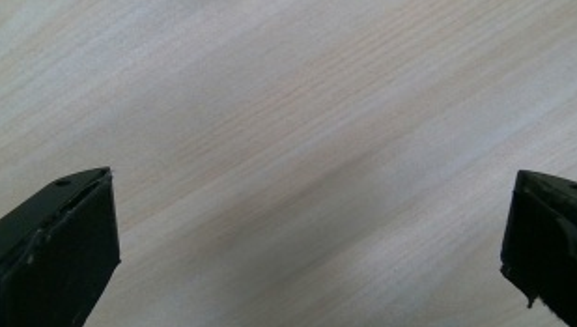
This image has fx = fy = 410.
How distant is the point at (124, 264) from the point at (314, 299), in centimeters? About 6.6 cm
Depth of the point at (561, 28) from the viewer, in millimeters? About 143 mm
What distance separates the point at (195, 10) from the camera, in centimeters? About 13.6 cm
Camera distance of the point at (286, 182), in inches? About 5.4 in
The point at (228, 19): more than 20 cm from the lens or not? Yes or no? No
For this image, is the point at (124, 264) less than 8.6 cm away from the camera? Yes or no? No
